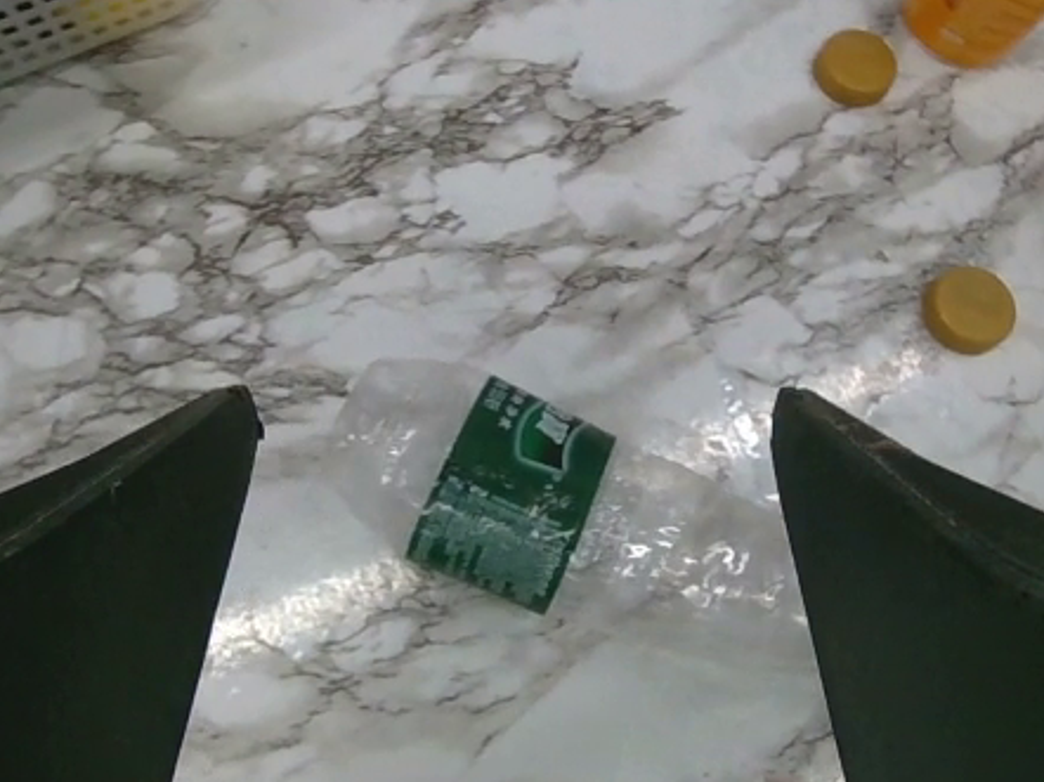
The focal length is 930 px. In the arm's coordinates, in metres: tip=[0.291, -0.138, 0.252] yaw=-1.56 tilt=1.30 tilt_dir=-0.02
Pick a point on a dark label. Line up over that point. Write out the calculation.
Dark label: pixel (499, 528)
Going straight down, the gripper lands at: (476, 576)
Offset right in the picture ≈ 0.006 m
Offset up in the picture ≈ 0.015 m
Picture right, in the arm's axes = (cos(yaw), sin(yaw)) = (cos(-1.56), sin(-1.56)) = (0.011, -1.000)
Picture up, in the arm's axes = (-sin(yaw), cos(yaw)) = (1.000, 0.011)
Move = offset right * picture right + offset up * picture up = 0.006 * (0.011, -1.000) + 0.015 * (1.000, 0.011) = (0.015, -0.006) m
Target = tip + move = (0.291, -0.138) + (0.015, -0.006) = (0.306, -0.144) m
Length of the move = sqrt(0.015^2 + (-0.006)^2) = 0.016 m
Already lined up (within 0.02 m)? 0.016 < 0.02, so yes
